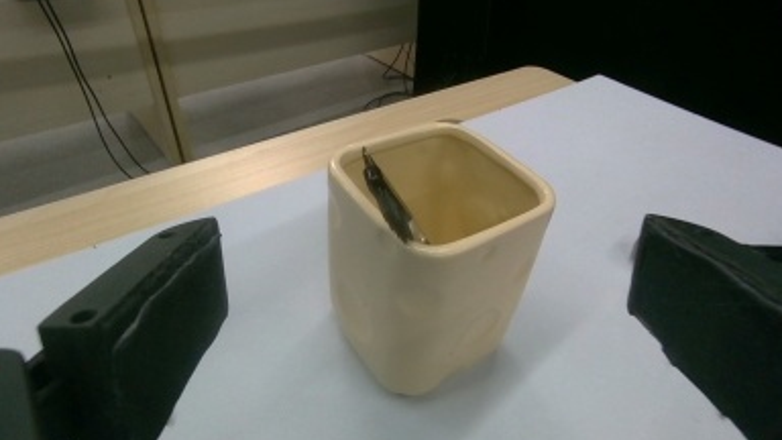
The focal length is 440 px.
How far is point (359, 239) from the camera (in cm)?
18.3
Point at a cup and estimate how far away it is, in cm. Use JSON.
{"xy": [440, 267], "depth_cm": 15.9}
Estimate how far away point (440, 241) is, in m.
0.270
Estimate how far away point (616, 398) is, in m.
0.234
